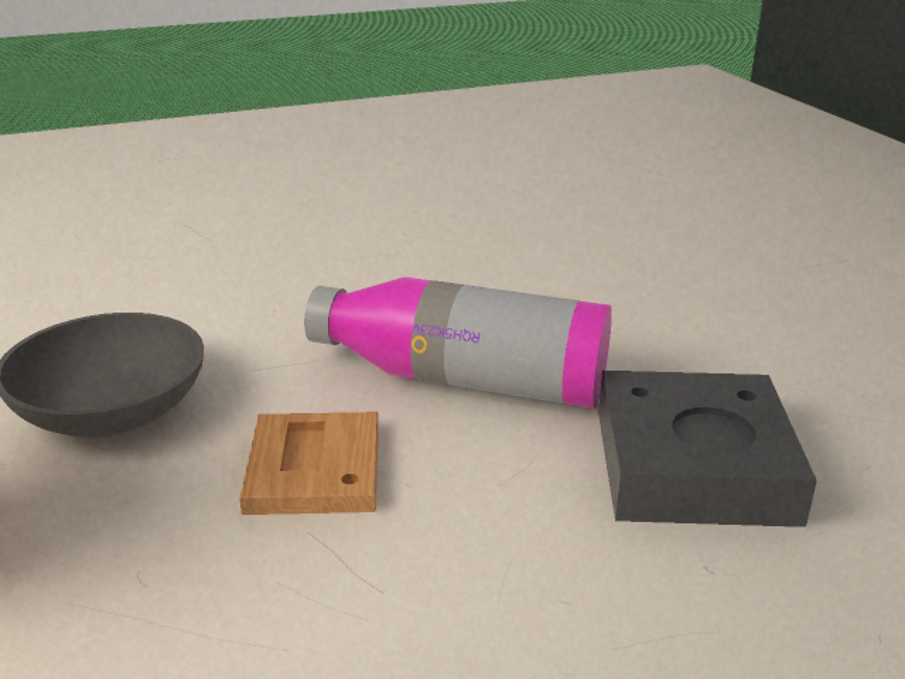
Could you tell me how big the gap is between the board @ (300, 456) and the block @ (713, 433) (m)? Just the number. 0.101
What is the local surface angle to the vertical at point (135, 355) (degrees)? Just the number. 48
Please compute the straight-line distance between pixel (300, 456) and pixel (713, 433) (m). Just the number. 0.184
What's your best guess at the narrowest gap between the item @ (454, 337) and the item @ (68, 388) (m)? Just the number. 0.052
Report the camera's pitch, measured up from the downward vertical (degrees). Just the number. 61
